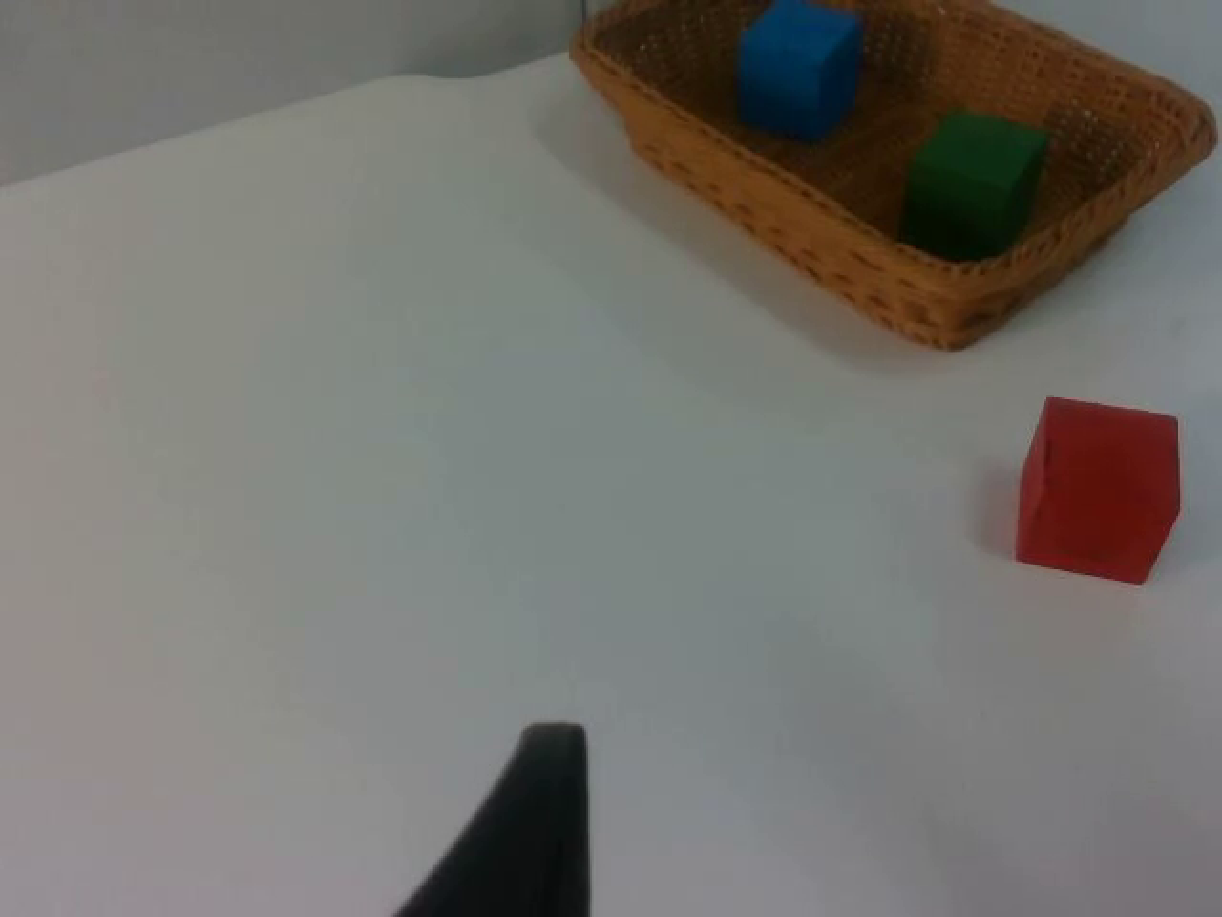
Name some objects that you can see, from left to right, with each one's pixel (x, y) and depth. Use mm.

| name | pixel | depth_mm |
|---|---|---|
| blue cube | [799, 65] | 618 |
| green cube | [970, 193] | 547 |
| red cube | [1100, 490] | 443 |
| brown wicker basket | [1123, 134] | 588 |

